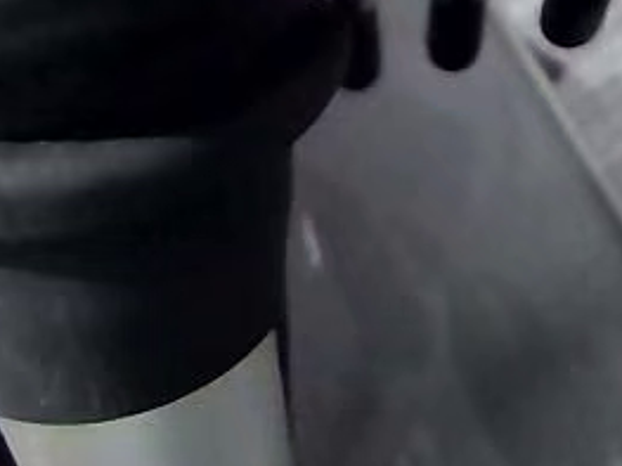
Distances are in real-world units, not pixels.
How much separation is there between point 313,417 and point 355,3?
111mm

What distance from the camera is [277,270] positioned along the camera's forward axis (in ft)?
0.25

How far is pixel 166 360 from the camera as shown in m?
0.07

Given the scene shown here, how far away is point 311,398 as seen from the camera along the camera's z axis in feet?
0.64

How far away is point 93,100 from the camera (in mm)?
55

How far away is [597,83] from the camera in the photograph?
618mm

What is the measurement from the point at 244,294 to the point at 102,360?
0.045 ft

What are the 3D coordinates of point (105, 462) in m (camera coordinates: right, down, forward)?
(-0.020, 0.022, 0.078)

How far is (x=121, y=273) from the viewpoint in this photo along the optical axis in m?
0.07

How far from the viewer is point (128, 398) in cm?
7.3

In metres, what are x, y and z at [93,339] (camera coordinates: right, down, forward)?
(-0.019, 0.009, 0.068)

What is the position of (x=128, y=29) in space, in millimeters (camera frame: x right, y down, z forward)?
(-13, -14, 51)

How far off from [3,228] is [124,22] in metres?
0.02

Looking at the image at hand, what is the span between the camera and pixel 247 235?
0.07 metres

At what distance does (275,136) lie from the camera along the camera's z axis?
0.07 meters
